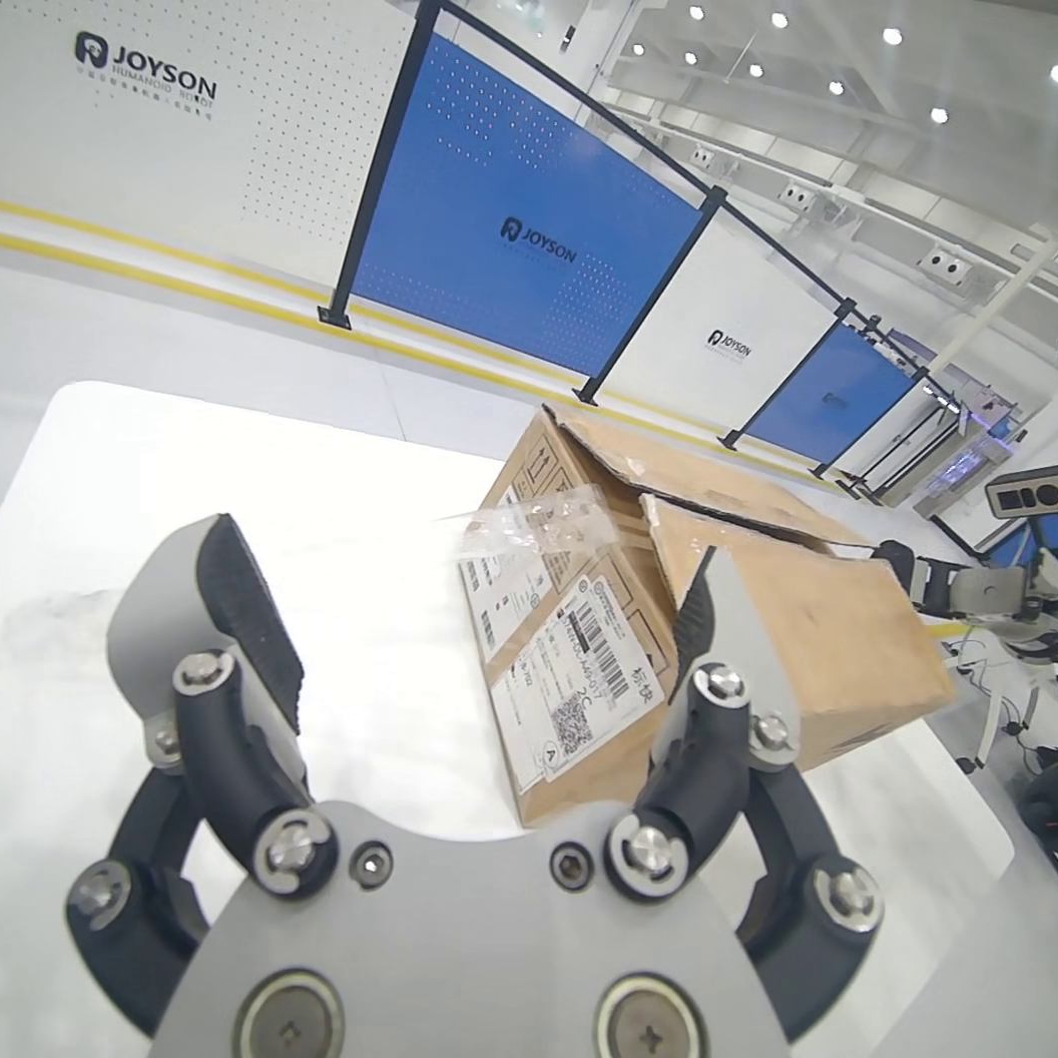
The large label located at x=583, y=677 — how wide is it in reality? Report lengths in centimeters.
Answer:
7.8
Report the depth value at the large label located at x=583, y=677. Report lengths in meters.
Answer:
0.270
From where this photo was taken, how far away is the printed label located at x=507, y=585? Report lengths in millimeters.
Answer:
353
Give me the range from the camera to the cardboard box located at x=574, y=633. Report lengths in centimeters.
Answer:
28.2
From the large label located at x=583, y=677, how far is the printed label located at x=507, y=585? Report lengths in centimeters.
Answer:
10.1
